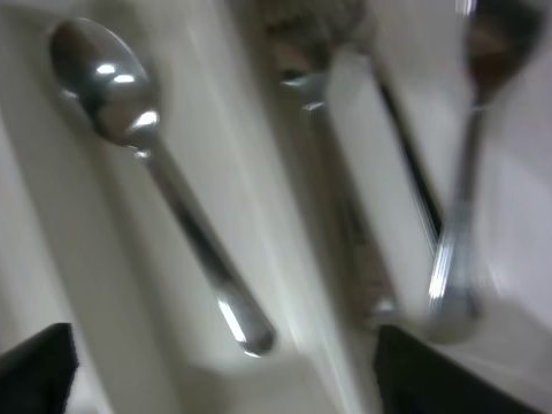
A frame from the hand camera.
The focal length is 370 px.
Q1. Going 8 centimetres along the direction the fingers point: short of the shiny metal utensil at pixel x=98, y=68 still?
[A] No
[B] Yes
A1. [B] Yes

Q2. How far forward must the end effector still travel before its fingertips draw level with the spoon at pixel x=506, y=21?
[A] 5.4 centimetres
[B] 7.7 centimetres
[C] 3.7 centimetres
[D] 11.0 centimetres
A2. [B] 7.7 centimetres

Q3. how much do we shift the wrist sideways to center the fingers on the metal handle at pixel x=248, y=322
In centimeters, please.
A3. 1.5 centimetres right

Q4. Which direction and how far sideways to align the fingertips with the shiny metal utensil at pixel x=98, y=68?
[A] 6.3 centimetres left
[B] 6.3 centimetres right
A4. [A] 6.3 centimetres left

